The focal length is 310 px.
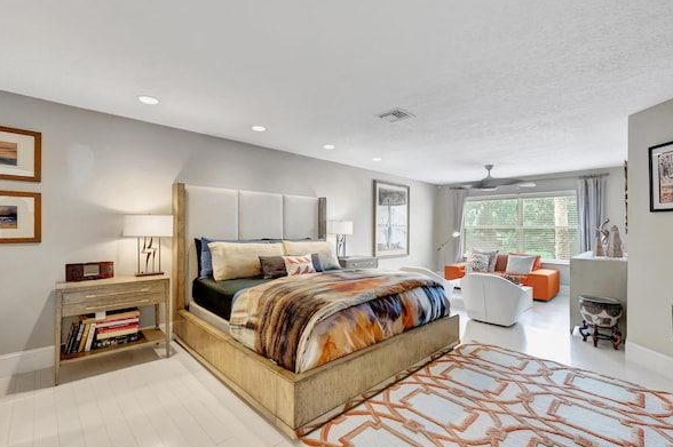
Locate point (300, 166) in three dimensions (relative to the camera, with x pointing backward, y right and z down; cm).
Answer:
(-488, -56, -88)

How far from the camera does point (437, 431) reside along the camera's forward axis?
1953 millimetres

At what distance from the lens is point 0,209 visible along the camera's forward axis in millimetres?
2640

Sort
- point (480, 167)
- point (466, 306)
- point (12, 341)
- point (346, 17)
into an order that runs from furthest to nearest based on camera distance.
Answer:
point (480, 167) > point (466, 306) > point (12, 341) > point (346, 17)

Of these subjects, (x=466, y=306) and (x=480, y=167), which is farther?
(x=480, y=167)

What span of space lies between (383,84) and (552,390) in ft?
9.06

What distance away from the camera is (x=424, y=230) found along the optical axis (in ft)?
24.3

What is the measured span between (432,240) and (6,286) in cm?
720

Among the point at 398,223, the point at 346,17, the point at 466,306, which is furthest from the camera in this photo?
the point at 398,223

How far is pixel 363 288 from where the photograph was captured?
8.43 feet

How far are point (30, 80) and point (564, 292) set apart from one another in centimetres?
809

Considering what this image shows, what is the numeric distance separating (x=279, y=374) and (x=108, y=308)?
1.83 metres

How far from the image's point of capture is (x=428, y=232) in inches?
297

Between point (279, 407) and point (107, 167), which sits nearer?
point (279, 407)

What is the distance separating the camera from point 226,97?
2774 millimetres

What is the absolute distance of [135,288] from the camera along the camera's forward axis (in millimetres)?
2877

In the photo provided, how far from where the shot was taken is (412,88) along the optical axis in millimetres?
2579

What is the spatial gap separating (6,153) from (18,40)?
123 centimetres

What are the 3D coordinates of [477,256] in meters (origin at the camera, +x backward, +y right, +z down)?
(-6.23, 2.81, 0.67)

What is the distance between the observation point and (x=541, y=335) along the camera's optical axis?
12.4ft

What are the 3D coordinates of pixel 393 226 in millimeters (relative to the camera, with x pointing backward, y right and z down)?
(-6536, 1179, 79)

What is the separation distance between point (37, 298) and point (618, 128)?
6.09m

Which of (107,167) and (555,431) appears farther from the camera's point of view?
(107,167)
